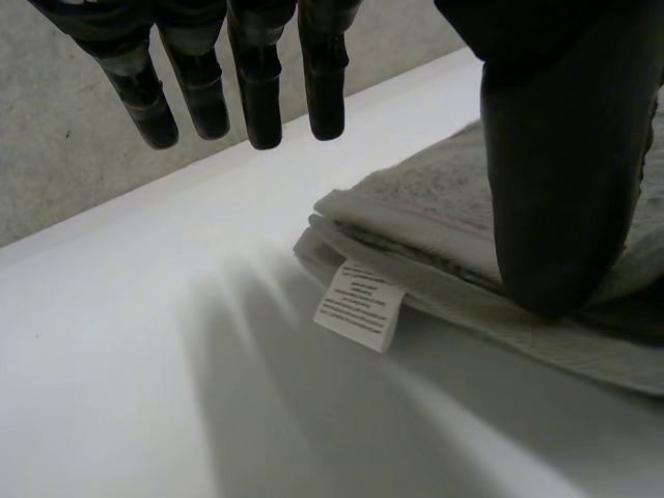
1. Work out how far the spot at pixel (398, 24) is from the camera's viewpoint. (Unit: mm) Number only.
703
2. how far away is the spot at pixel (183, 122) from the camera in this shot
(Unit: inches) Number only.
23.7
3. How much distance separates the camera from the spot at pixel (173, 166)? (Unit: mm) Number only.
616
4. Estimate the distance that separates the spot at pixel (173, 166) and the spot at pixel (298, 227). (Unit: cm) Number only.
35.3
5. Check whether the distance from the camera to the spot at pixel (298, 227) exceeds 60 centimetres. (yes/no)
No
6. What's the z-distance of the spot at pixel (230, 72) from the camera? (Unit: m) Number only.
0.608
